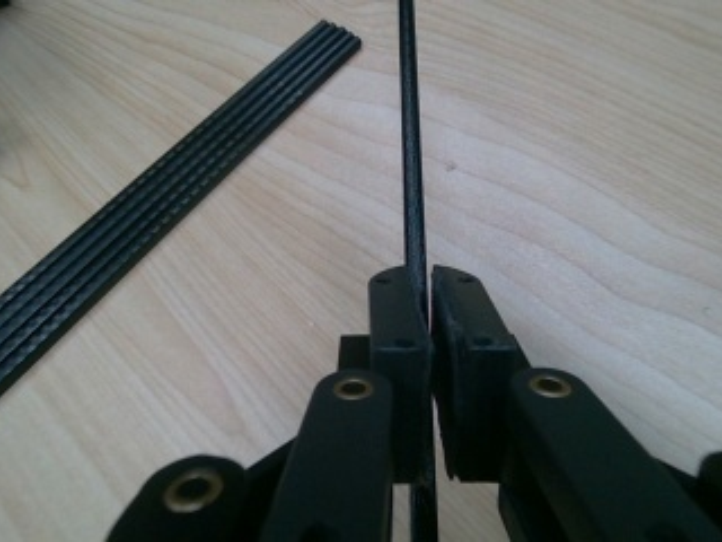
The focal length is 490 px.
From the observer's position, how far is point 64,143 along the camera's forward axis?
210 mm

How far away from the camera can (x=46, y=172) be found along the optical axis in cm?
20.5

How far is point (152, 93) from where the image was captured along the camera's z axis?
0.699 ft

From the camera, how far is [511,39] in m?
0.193

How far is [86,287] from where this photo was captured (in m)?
0.177

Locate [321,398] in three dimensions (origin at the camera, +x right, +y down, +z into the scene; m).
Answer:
(-0.005, 0.018, 0.069)

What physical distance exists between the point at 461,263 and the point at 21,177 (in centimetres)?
18.2

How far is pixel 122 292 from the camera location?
0.176 meters

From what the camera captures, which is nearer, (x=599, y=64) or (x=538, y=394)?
(x=538, y=394)

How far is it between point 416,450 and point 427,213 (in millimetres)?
105

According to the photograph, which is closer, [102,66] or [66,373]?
[66,373]

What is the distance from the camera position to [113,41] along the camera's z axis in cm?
23.1

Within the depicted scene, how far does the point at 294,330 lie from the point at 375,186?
5.9cm

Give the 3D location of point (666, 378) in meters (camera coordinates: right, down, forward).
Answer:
(0.086, 0.030, 0.135)

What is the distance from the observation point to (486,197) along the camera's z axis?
6.58 inches

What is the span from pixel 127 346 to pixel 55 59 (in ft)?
0.507

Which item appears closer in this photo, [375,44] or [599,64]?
[599,64]
